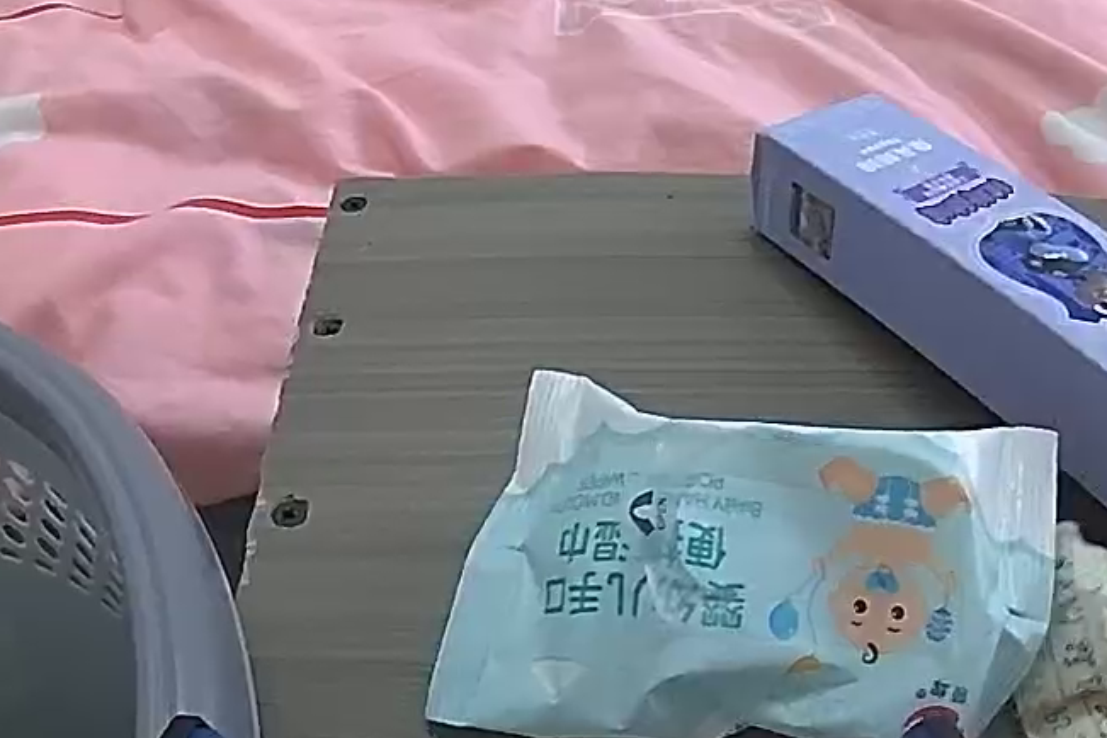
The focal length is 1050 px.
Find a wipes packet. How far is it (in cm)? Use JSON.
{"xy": [684, 584], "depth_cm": 17.5}
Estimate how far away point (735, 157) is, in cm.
42.3
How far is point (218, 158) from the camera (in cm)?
42.9
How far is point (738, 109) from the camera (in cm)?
44.0
